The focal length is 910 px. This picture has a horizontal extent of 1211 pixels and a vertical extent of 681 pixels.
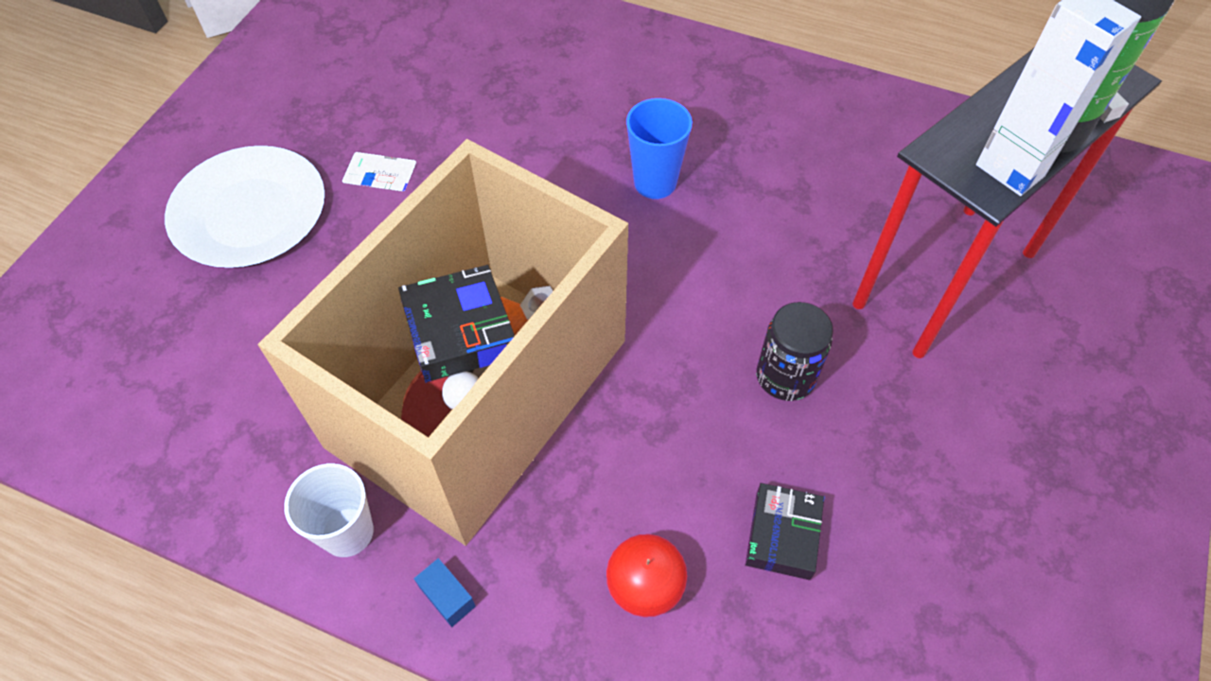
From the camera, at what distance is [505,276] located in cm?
109.9

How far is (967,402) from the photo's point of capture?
1.030m

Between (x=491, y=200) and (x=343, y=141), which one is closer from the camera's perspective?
(x=491, y=200)

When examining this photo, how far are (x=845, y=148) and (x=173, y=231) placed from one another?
877mm

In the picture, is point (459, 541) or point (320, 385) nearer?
point (320, 385)

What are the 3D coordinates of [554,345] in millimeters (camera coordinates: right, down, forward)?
(-49, 5, 878)

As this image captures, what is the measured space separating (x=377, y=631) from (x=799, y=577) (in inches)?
16.77

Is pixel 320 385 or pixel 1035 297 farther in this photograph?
pixel 1035 297

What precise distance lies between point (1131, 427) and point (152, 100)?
209.7cm

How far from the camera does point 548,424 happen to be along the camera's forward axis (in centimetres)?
97.9

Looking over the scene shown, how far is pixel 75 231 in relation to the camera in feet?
3.810

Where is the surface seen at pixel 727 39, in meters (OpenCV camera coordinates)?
(0.180, -0.445, 1.345)

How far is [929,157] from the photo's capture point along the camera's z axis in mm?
857

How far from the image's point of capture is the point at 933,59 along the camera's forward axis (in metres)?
2.199

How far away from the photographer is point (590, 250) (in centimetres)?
86.9

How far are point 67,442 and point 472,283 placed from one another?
0.501m

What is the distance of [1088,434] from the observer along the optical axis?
1.009 m
